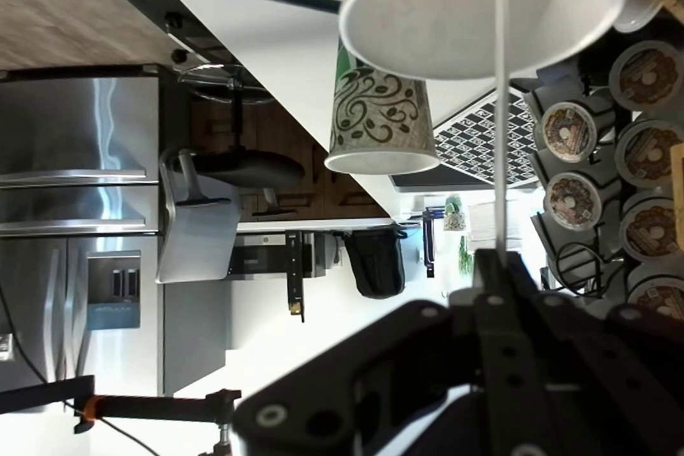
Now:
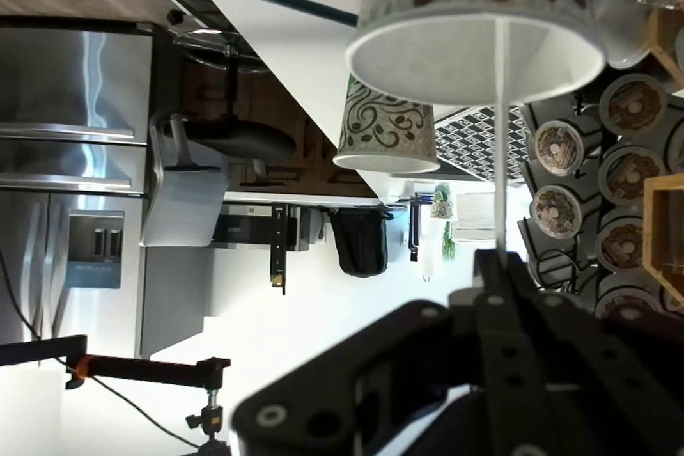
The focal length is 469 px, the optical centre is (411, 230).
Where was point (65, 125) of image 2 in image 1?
[80, 170]
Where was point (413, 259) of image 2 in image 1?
[429, 275]
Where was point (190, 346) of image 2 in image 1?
[212, 382]
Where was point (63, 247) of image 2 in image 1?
[83, 291]
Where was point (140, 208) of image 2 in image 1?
[156, 245]
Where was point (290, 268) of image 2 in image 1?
[308, 295]
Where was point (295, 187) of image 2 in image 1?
[306, 213]
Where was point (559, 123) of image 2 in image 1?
[566, 104]
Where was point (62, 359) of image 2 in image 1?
[70, 401]
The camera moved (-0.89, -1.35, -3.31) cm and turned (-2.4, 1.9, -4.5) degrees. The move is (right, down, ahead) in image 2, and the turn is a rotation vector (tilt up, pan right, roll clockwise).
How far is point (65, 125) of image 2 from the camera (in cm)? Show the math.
In image 1: (80, 170)
Lens distortion: small
Corrected for the turn = (80, 170) rotated by (2.4, -1.9, 4.5) degrees = (60, 121)
Disparity in x = 60 - 65 = -5 px, too small to triangulate
Estimated depth: about 254.7 cm
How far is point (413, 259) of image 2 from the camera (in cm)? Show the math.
In image 1: (429, 275)
Lens distortion: small
Corrected for the turn = (429, 275) rotated by (2.4, -1.9, 4.5) degrees = (411, 256)
Disparity in y = 256 - 259 = -3 px, too small to triangulate
Estimated depth: about 204.7 cm
